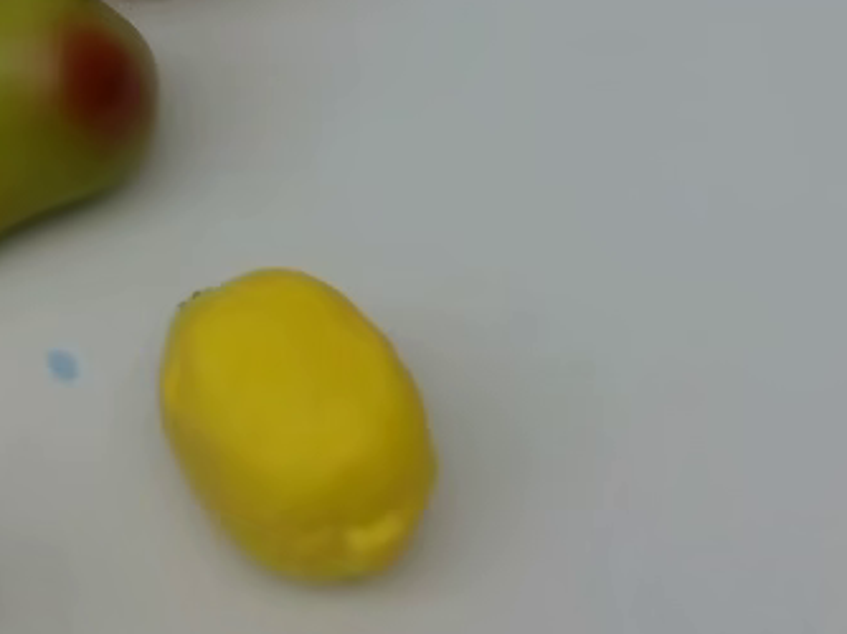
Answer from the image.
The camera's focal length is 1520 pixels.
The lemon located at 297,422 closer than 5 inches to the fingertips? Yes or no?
No.
